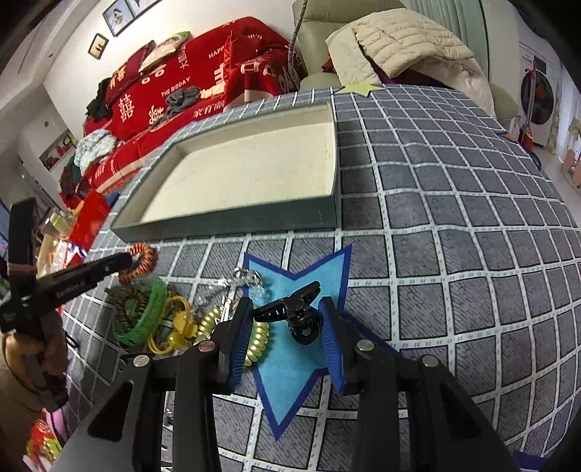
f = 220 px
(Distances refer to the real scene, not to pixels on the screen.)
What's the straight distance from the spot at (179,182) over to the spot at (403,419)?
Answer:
370 mm
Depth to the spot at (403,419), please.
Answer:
85 mm
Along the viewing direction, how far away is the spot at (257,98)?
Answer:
817 mm
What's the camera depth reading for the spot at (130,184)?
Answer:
388 mm
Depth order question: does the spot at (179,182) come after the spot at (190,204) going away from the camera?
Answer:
Yes
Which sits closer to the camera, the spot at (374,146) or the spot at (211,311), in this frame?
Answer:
The spot at (211,311)
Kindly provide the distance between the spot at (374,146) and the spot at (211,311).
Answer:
242 mm
